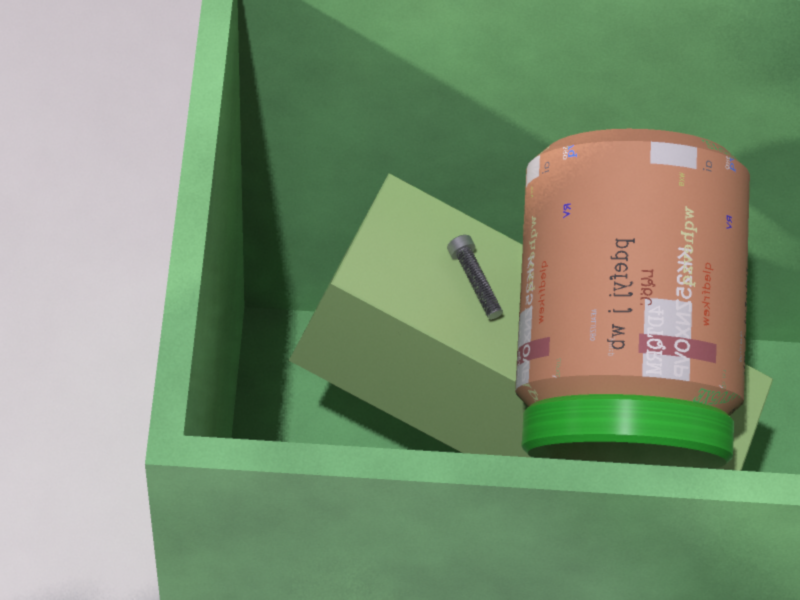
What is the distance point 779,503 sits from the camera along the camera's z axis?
602 millimetres

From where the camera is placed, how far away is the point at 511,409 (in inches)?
28.75

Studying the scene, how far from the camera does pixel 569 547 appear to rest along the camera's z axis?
0.632 m

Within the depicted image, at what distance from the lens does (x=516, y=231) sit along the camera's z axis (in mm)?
827

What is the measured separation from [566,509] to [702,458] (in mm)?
76

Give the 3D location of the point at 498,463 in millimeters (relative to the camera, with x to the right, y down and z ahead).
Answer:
(28, 47, 604)

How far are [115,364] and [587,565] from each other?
29.2cm

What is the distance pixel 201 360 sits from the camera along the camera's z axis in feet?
2.155

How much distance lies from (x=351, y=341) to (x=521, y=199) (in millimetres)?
111

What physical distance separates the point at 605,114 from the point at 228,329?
0.528ft

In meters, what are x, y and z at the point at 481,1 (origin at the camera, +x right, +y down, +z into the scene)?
(0.028, -0.101, 0.712)

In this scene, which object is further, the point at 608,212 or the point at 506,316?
the point at 506,316

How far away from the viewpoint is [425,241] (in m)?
0.733

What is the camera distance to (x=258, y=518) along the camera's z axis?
2.050 feet

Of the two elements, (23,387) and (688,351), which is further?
(23,387)

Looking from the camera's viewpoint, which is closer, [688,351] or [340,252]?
[688,351]

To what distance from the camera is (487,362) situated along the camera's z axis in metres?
0.716
